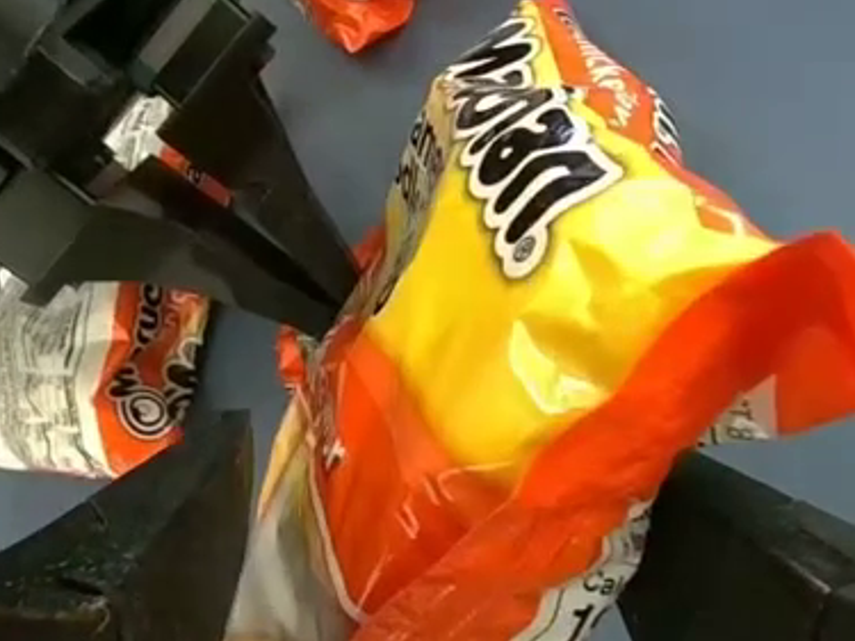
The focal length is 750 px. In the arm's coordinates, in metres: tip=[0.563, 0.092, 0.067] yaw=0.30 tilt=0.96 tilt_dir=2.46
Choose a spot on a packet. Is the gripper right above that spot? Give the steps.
Packet: at (491, 550)
Spot straight below the gripper: (581, 493)
Error right in the image ≈ 0.019 m (measured in the arm's xy plane; from this camera angle, the point appears left of the landing spot)
Error up in the image ≈ -0.017 m
Image right, in the arm's axes = (cos(yaw), sin(yaw)) = (cos(0.30), sin(0.30)) = (0.955, 0.296)
Image up, in the arm's axes = (-sin(yaw), cos(yaw)) = (-0.296, 0.955)
Move = error right × image right + error up × image up = 0.019 × (0.955, 0.296) + (-0.017) × (-0.296, 0.955) = (0.023, -0.011) m
Target = tip + move = (0.563, 0.092) + (0.023, -0.011) = (0.586, 0.081) m
Length of the move = √(0.023² + (-0.011)²) = 0.025 m
Lined up (within 0.02 m)? 0.025 ≥ 0.02, so no
